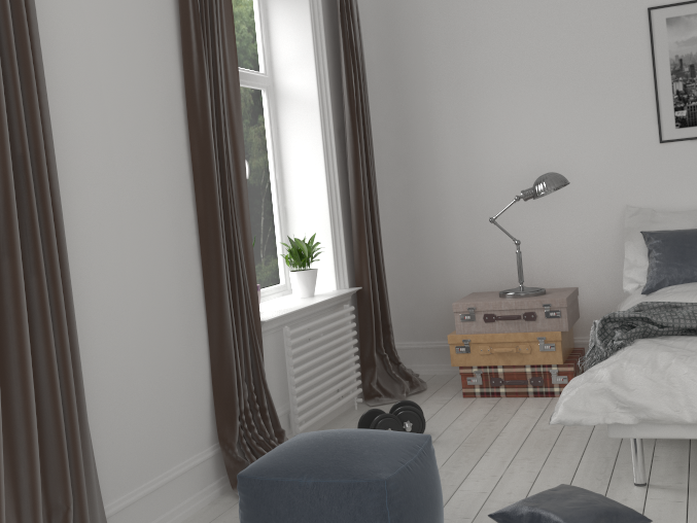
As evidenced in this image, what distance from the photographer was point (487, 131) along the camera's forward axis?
5862 millimetres

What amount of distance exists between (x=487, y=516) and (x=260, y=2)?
11.0 feet

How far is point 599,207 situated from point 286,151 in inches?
77.0

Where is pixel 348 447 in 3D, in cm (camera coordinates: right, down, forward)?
(0, 59, 295)

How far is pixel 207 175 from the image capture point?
3.88m

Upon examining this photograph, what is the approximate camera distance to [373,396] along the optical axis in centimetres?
544

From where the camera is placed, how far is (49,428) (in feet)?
8.98

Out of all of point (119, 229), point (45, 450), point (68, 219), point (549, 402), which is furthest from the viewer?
point (549, 402)

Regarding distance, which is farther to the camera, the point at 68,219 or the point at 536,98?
the point at 536,98

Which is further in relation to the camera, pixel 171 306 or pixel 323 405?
pixel 323 405

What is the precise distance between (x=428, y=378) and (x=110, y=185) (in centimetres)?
318

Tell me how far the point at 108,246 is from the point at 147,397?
612 millimetres

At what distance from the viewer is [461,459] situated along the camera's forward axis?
4.14 meters

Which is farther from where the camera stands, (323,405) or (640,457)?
(323,405)

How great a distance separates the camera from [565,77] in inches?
223

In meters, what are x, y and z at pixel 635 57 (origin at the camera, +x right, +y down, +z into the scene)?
(1.73, -1.23, 5.50)

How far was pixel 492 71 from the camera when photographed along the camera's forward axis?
19.1ft

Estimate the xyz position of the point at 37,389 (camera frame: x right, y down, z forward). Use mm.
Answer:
(-936, 385, 2741)

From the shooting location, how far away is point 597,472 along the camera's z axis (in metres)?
3.80

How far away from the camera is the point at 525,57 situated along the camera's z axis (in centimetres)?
573

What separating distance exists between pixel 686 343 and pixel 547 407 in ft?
4.84

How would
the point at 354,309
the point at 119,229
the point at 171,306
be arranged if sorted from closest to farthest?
the point at 119,229 → the point at 171,306 → the point at 354,309

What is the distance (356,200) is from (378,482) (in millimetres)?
2932
